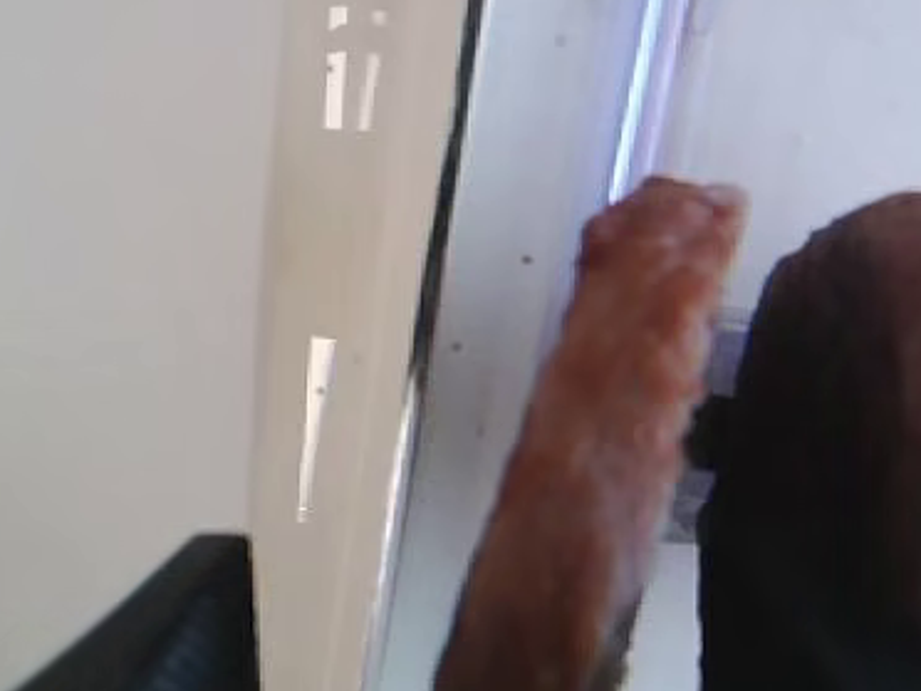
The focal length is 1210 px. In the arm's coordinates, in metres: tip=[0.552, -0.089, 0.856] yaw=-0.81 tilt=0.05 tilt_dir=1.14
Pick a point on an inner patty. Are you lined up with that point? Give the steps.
Inner patty: at (550, 603)
Spot straight below the gripper: (477, 611)
Error right in the picture ≈ 0.005 m
Error up in the picture ≈ 0.014 m
Picture right, in the arm's axes = (cos(yaw), sin(yaw)) = (cos(-0.81), sin(-0.81)) = (0.689, -0.724)
Picture up, in the arm's axes = (-sin(yaw), cos(yaw)) = (0.724, 0.689)
Move = error right × picture right + error up × picture up = 0.005 × (0.689, -0.724) + 0.014 × (0.724, 0.689) = (0.014, 0.006) m
Goal = tip + move = (0.552, -0.089) + (0.014, 0.006) = (0.566, -0.083) m
Distance to move = √(0.014² + 0.006²) = 0.015 m
Lined up (within 0.02 m)? 0.015 < 0.02, so yes
